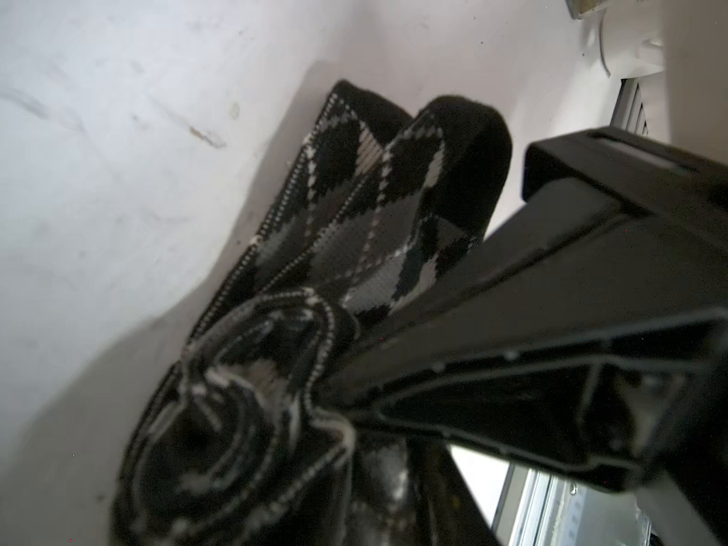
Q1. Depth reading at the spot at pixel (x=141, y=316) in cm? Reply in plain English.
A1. 7.2cm from the camera.

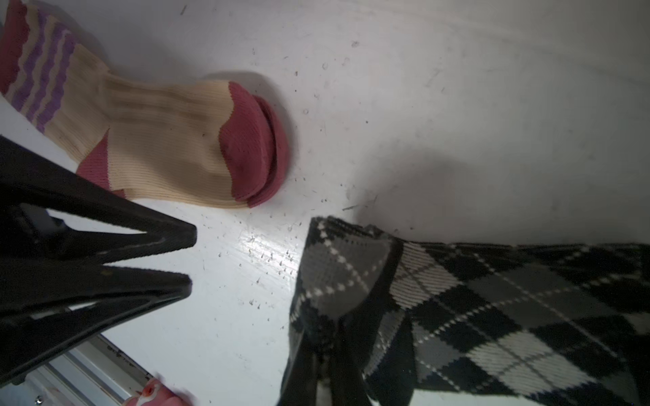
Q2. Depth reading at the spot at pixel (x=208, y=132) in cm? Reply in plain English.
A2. 15.8cm from the camera.

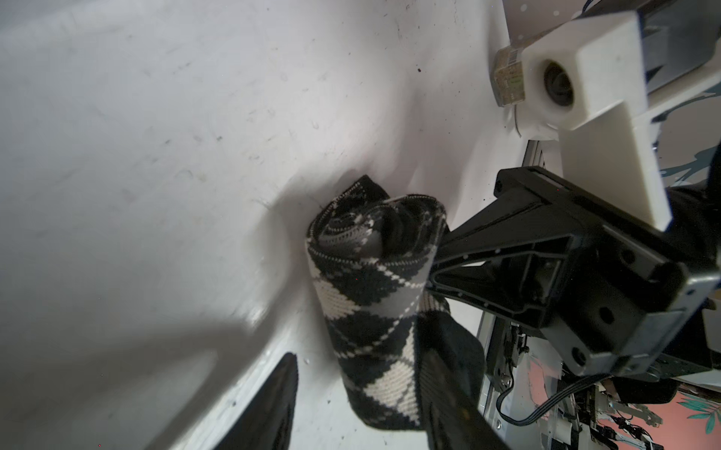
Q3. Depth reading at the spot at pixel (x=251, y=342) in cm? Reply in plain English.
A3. 9.9cm from the camera.

